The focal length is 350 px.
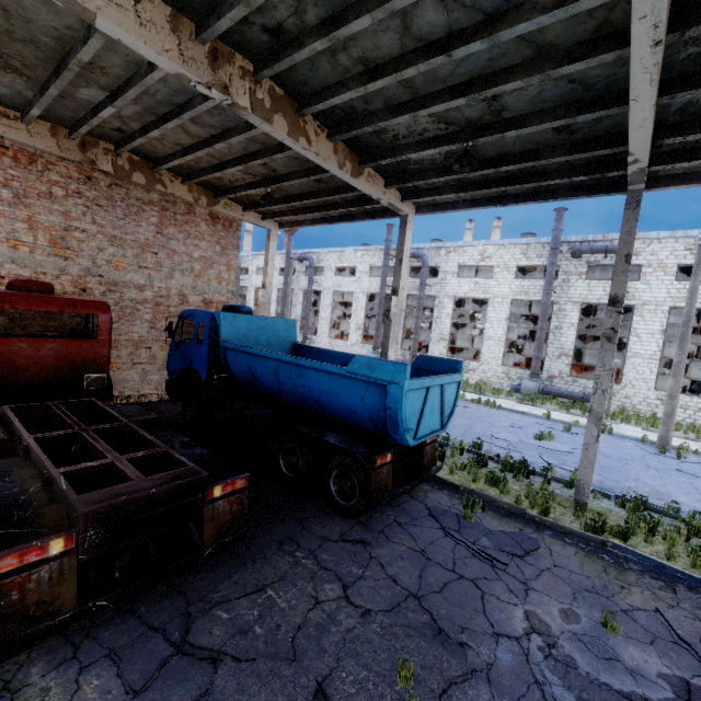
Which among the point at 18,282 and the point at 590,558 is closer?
the point at 590,558

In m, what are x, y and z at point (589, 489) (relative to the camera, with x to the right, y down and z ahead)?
(5.67, 3.28, 8.30)

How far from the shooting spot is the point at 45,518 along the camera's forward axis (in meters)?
3.79

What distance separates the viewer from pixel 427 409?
7074mm

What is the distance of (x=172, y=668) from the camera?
372 cm

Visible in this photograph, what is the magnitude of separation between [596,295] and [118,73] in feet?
87.4

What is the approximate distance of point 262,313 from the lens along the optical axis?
16.0 m

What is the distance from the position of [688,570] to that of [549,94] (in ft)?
29.9

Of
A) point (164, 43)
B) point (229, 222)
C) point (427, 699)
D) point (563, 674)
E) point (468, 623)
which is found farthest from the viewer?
point (229, 222)

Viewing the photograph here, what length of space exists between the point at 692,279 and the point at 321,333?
29.7 meters

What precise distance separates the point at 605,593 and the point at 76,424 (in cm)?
916

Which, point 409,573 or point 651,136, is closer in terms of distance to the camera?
point 409,573

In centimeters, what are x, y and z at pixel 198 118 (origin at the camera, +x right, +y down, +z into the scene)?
(-379, -579, 877)

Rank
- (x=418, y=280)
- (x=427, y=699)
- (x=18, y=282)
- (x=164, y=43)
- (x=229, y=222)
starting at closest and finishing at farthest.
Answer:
(x=427, y=699)
(x=164, y=43)
(x=18, y=282)
(x=229, y=222)
(x=418, y=280)

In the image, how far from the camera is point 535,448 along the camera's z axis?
12.9m

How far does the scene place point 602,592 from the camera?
5.71 m

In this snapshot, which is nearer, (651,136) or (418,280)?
(651,136)

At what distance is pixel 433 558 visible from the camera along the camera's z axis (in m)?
6.07

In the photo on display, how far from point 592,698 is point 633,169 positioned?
8778 millimetres

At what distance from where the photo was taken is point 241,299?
55688 mm

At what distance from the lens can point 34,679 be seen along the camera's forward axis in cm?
351

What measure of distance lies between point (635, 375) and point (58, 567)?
27960 millimetres

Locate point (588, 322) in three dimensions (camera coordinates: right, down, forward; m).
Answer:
(26.13, -3.06, 38.44)
